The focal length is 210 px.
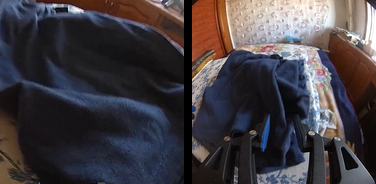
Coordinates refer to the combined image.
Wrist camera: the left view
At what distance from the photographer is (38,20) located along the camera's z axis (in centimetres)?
24.3

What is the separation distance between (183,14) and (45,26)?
51.51 inches

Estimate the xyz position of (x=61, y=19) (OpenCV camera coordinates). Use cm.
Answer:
(-3.5, -9.0, 23.9)

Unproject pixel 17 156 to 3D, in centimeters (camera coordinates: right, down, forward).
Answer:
(-5.7, 4.8, 14.3)

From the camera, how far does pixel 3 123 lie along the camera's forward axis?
0.531 feet

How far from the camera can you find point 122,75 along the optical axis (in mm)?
230

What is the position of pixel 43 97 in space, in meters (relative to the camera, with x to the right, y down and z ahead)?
(-0.038, 0.004, 0.159)

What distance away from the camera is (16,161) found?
0.140 metres

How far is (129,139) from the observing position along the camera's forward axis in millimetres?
154

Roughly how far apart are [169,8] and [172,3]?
2.92 inches

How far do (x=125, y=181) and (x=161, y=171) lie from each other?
0.040m

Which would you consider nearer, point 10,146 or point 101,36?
point 10,146

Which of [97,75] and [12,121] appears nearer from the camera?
[12,121]

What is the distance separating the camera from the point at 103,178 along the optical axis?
126 mm

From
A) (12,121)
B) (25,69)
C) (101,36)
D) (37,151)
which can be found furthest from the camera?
(101,36)

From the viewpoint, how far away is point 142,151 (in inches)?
5.94

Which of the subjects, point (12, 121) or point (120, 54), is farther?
point (120, 54)

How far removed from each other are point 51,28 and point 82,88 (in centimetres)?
8.8

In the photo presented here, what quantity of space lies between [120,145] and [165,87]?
0.112 m

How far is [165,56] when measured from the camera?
245 mm

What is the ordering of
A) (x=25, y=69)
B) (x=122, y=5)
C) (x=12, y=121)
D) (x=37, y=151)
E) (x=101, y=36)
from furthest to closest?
1. (x=122, y=5)
2. (x=101, y=36)
3. (x=25, y=69)
4. (x=12, y=121)
5. (x=37, y=151)

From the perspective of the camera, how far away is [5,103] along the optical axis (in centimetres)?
16.9

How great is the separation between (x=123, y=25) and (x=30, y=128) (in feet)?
0.560
